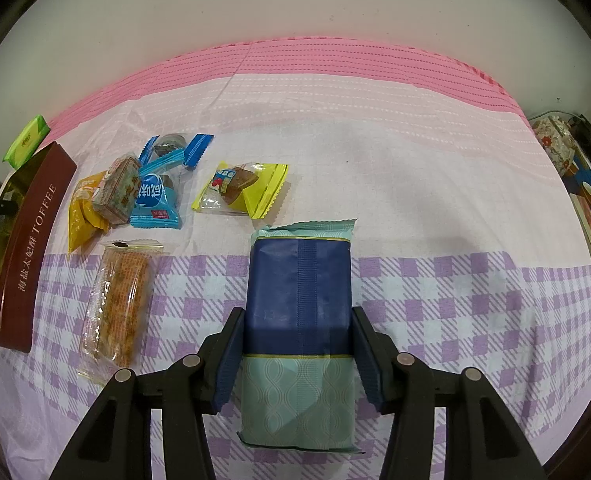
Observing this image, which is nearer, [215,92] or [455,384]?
[455,384]

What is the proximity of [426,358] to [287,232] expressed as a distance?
105 millimetres

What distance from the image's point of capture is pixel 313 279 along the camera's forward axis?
4.61 inches

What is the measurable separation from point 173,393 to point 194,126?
0.726 feet

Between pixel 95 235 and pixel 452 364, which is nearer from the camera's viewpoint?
pixel 452 364

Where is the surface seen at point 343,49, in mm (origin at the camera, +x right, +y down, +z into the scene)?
(72, -292, 281)

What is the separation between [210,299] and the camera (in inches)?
5.06

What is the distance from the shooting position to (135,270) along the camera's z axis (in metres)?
0.121

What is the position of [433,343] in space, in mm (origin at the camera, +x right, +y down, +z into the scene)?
(78, 58, 112)

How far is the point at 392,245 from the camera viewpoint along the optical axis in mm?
140

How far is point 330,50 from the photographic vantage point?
27.9 centimetres

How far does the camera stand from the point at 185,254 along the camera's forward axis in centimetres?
14.1

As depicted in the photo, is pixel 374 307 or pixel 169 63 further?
pixel 169 63

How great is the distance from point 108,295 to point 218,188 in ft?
0.316

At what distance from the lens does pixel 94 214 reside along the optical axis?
0.443ft

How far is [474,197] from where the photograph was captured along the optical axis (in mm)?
157

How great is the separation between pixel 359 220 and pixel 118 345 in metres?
0.166

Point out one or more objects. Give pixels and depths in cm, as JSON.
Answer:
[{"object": "blue-and-teal packet", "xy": [300, 296], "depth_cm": 11.3}]
